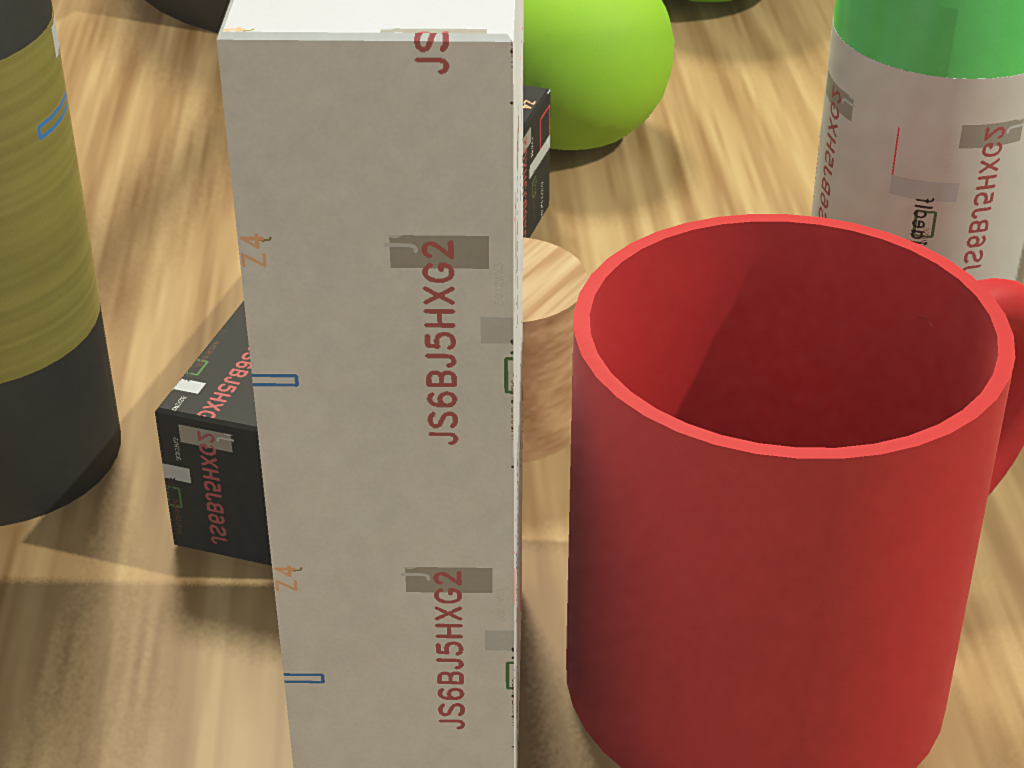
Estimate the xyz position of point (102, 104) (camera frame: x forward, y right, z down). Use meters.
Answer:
(0.603, -0.137, -0.094)

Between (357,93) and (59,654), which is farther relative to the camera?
(59,654)

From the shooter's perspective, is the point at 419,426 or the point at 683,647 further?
the point at 683,647

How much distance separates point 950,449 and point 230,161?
13.7cm

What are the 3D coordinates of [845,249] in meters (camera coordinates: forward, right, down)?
(0.364, 0.067, -0.027)

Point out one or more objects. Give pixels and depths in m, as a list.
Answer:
- mug (777, 545): 0.313 m

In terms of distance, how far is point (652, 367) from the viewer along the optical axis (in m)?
0.376

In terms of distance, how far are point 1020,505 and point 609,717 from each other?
0.130 m

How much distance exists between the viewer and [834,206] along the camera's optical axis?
0.433m

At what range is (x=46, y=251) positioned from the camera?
39.7 centimetres

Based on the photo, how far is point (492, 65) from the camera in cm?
23.8

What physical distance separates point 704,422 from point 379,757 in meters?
0.116

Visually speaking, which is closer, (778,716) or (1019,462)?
(778,716)

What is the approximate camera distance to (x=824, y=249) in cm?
36.6

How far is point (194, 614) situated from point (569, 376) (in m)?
0.107

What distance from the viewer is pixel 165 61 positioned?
2.066 ft

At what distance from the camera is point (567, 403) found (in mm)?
443

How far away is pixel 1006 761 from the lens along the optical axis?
14.40 inches
